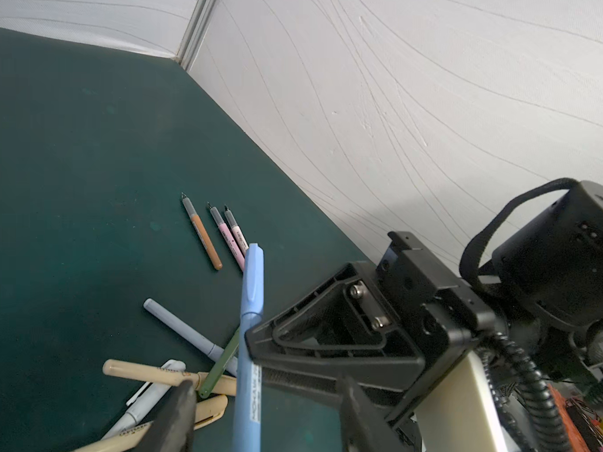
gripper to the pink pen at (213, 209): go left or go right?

Should be left.

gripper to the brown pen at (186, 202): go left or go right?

Should be left.

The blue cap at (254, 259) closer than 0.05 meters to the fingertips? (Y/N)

N

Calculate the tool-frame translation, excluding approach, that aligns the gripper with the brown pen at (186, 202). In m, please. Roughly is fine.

You'd move 0.11 meters left and 0.07 meters down.

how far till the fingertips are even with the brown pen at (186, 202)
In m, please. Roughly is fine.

0.33 meters from the fingertips.

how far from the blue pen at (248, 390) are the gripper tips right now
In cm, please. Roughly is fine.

4 centimeters away.

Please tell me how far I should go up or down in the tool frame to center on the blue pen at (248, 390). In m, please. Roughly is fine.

Move the gripper 0.03 meters down.

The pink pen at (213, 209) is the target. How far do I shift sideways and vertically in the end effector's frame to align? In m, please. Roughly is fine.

Go 0.07 meters left and 0.09 meters down.

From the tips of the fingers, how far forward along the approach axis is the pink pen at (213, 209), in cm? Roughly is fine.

Approximately 35 centimeters.

